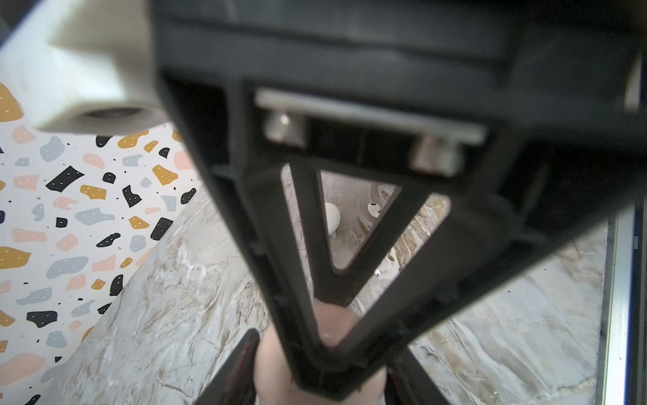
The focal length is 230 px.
Q: How far into the scene is point <544, 286>, counting from the camera? No need to be exact. Tell me briefly.
A: 19 centimetres, roughly.
Q: Check which of point <241, 381> and point <174, 200> is farther from the camera. Tell me briefly.
A: Point <174, 200>, by depth.
Q: how far between point <436, 375> and point <174, 200>
No need to be exact. Tell me briefly.
A: 65 centimetres
Q: In terms of distance from the camera, does point <436, 375> exceed point <81, 371>?
A: No
Q: How far from the camera would you say point <476, 391> is? No need to be exact. Tell me briefly.
A: Maybe 18 centimetres.
